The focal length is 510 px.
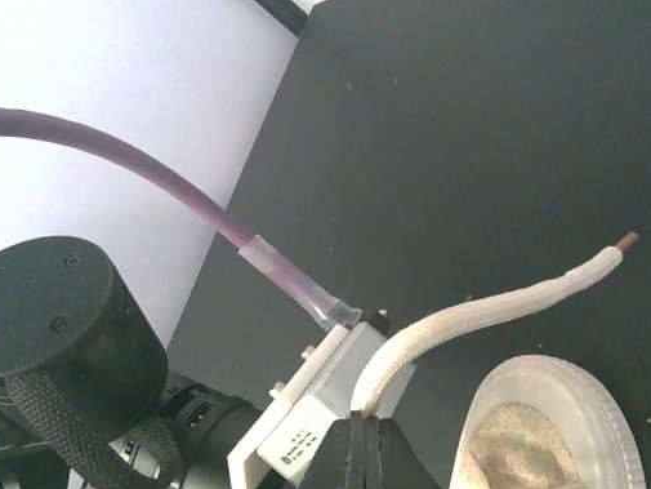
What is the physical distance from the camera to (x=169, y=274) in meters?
0.800

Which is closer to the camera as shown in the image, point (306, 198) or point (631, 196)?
point (631, 196)

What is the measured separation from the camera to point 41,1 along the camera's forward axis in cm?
66.4

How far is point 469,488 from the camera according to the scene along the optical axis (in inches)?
10.79

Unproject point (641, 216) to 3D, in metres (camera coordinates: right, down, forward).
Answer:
(0.202, -0.018, 0.312)

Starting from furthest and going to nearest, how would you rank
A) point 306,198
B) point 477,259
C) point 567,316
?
point 306,198 > point 477,259 > point 567,316

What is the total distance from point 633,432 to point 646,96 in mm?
227

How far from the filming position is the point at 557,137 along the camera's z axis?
1.256 feet

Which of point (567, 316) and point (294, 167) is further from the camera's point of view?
point (294, 167)

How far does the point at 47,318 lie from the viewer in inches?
6.34

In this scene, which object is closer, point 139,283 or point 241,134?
point 139,283

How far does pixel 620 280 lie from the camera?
306 mm

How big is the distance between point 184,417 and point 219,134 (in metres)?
0.672

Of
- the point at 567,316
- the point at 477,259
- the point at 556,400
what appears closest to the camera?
the point at 556,400

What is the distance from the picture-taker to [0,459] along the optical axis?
19.6 cm

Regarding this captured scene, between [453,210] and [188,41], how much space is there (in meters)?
0.543

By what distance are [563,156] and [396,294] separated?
175 millimetres

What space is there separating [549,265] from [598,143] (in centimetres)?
9.6

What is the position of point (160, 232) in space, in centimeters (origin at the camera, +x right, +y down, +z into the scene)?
(-25.2, -1.7, 78.6)

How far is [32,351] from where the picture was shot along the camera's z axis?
0.153m

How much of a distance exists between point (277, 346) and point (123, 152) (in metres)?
0.411

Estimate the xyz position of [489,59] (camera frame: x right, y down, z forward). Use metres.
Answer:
(0.154, -0.173, 0.472)

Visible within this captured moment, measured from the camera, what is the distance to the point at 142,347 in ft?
0.606
